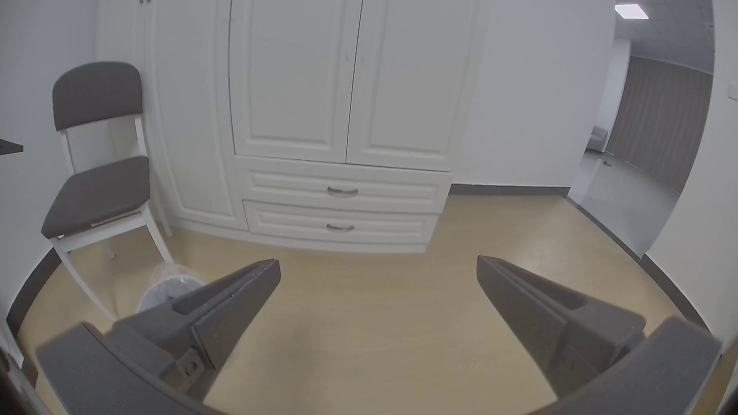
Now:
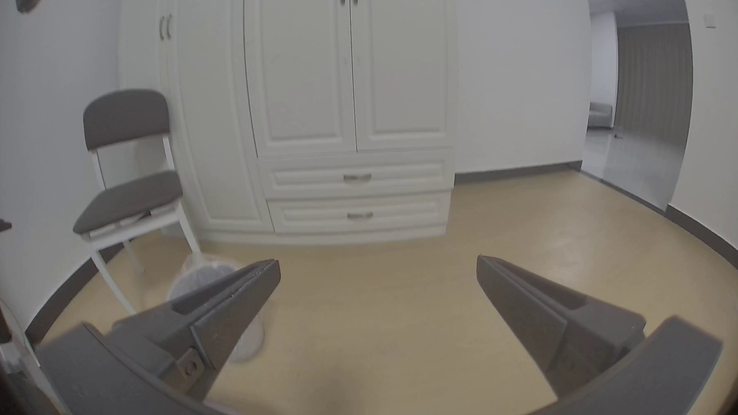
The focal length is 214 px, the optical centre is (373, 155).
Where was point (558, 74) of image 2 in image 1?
[568, 101]
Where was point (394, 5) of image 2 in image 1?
[416, 2]
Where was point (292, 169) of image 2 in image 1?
[272, 173]
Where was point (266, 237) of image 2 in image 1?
[240, 233]
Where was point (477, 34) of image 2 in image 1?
[496, 43]
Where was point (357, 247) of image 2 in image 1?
[333, 255]
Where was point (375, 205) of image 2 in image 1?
[358, 218]
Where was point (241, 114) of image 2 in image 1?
[219, 104]
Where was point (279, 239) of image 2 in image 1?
[254, 236]
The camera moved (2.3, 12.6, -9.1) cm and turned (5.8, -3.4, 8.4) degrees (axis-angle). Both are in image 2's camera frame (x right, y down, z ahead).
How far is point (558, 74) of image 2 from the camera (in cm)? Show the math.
Same point in image 1: (568, 101)
Lens distortion: too large to triangulate
Depth ≈ 126.5 cm
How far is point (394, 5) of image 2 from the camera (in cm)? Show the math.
Same point in image 1: (416, 2)
Lens distortion: too large to triangulate
Depth ≈ 66.7 cm
